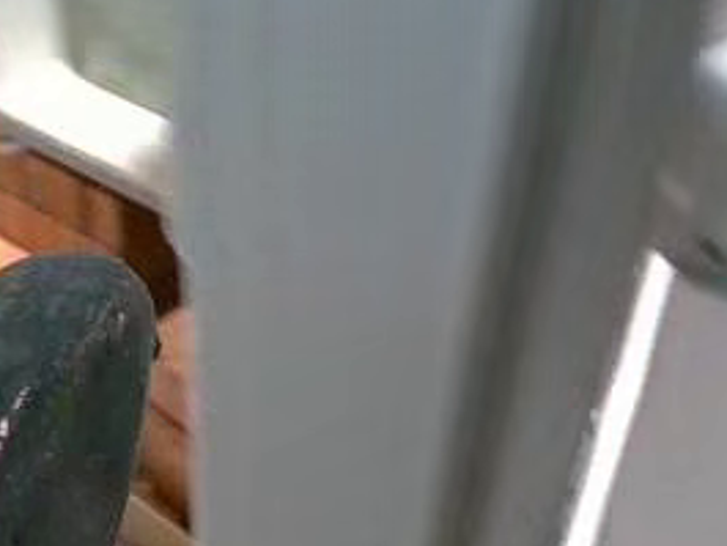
### What is the Euclidean distance between the surface at (91, 262) and the surface at (580, 215)?
1: 3.1 inches 2: 1.5 inches 3: 6.3 inches
3

### dist the surface at (519, 12) to the surface at (61, 404)?
1: 1.9 inches 2: 1.0 inches 3: 3.6 inches 4: 7.0 inches
4

### Estimate depth: the surface at (519, 12).
1: 30.3 inches 2: 9.2 inches 3: 16.7 inches 4: 54.8 inches
2

### Which of these is closer to the viewer: the surface at (61, 404) or the surface at (528, 330)?
1: the surface at (528, 330) 2: the surface at (61, 404)
2

### What's the camera's distance to the surface at (580, 215)?
1: 2.0 inches 2: 4.3 inches 3: 9.3 inches
3

